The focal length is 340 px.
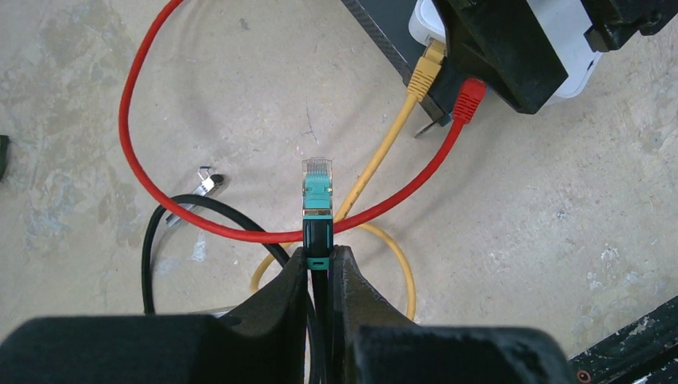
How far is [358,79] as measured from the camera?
269 mm

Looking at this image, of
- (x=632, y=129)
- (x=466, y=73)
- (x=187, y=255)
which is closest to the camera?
(x=466, y=73)

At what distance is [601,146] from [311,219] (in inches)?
9.43

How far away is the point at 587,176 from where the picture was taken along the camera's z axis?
0.25 metres

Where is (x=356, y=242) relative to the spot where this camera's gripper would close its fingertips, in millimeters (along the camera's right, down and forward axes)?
(18, 14, 131)

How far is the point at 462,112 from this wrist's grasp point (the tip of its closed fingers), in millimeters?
125

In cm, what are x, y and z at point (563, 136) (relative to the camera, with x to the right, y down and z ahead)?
(16.3, -4.4, 25.4)

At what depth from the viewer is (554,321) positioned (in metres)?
0.27

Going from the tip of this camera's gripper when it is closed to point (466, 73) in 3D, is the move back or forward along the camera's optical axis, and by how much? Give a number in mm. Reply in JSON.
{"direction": "forward", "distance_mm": 41}

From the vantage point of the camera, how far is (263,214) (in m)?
0.29

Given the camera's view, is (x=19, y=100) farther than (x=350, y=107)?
Yes

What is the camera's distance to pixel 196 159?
291 mm

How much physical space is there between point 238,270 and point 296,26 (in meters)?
0.20

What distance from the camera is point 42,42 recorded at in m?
0.30

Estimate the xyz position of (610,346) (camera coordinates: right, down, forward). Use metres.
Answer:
(0.205, 0.116, 0.261)

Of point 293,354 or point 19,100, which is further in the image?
point 19,100

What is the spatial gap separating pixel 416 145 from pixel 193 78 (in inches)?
7.54

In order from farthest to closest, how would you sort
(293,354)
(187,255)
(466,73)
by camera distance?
(187,255)
(466,73)
(293,354)

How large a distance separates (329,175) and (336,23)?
185 mm

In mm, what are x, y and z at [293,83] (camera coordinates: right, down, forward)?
(-41, -89, 275)

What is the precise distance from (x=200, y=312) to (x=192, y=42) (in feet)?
0.76

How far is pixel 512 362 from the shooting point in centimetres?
3.1

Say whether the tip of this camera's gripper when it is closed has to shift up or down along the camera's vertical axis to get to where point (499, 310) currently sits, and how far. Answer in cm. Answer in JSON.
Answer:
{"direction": "down", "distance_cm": 6.7}

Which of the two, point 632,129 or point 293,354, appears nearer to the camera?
point 293,354

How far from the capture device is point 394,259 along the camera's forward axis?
27.7cm

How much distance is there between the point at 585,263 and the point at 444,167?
0.13 m

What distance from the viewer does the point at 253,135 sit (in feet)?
0.93
